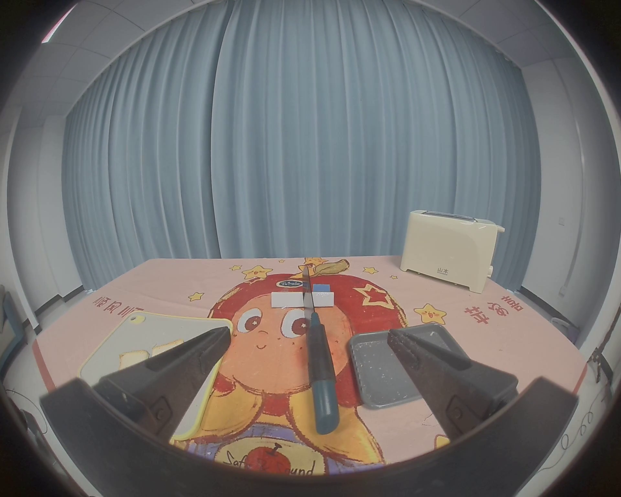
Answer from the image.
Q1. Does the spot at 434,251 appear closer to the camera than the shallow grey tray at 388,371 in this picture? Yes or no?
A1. no

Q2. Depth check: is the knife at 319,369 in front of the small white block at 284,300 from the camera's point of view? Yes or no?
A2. yes

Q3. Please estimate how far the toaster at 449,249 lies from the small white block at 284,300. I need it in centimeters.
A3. 37.6 centimeters

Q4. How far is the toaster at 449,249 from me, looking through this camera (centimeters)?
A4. 31.7 centimeters

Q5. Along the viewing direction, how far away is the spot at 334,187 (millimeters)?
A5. 916 millimeters

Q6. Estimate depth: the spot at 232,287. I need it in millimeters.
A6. 364 millimeters

